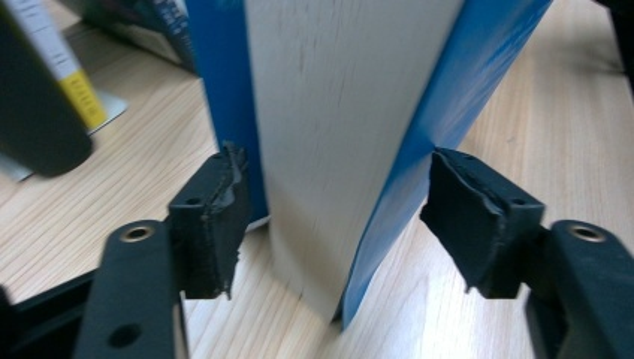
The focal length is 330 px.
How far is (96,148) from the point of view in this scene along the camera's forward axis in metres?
0.208

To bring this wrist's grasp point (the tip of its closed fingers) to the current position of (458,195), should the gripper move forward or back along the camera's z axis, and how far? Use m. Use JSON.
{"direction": "back", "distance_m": 0.028}

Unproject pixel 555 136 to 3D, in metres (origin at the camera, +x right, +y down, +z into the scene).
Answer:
(0.178, -0.032, 0.240)

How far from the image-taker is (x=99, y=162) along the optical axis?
20.0 cm

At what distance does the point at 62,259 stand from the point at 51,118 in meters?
0.076

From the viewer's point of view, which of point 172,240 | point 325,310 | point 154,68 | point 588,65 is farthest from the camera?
point 588,65

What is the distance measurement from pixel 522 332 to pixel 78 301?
0.564 feet

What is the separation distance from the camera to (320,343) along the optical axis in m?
0.141

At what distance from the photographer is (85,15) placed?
0.291m

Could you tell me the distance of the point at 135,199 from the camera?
7.25 inches

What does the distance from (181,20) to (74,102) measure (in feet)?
0.289

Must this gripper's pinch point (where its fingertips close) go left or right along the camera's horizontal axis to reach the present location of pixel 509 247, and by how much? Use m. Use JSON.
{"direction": "right", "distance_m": 0.032}

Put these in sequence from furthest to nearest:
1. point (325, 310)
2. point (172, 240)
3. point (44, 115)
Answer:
1. point (44, 115)
2. point (325, 310)
3. point (172, 240)

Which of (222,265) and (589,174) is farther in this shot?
(589,174)

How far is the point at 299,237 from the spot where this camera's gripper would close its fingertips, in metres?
0.030

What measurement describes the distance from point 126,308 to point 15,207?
7.22 inches

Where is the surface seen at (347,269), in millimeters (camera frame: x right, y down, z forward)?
(11, 32, 115)

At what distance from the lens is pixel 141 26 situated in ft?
0.776

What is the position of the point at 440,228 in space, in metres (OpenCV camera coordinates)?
(0.036, 0.014, 0.094)

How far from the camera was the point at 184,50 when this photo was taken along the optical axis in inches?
9.39

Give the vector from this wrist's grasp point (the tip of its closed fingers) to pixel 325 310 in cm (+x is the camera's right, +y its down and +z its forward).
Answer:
(-0.6, 5.6, 3.2)

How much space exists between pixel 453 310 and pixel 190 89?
234 millimetres

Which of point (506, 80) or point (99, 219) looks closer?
point (99, 219)

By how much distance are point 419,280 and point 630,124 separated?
23.5cm

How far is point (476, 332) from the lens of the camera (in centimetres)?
14.7

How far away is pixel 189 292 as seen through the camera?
0.258ft

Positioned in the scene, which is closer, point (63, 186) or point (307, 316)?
point (307, 316)
